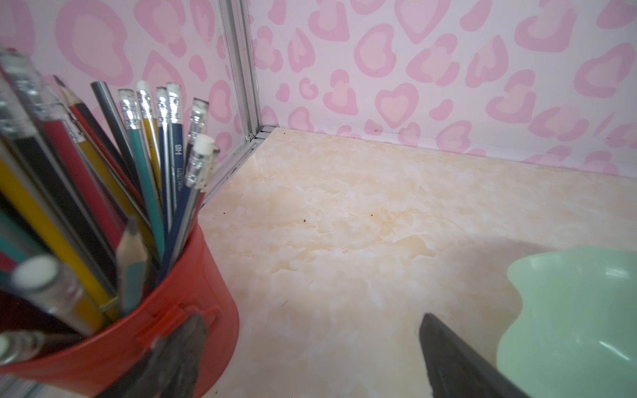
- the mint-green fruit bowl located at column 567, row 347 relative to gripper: 19.2 cm right, 7.9 cm down, 3.8 cm forward
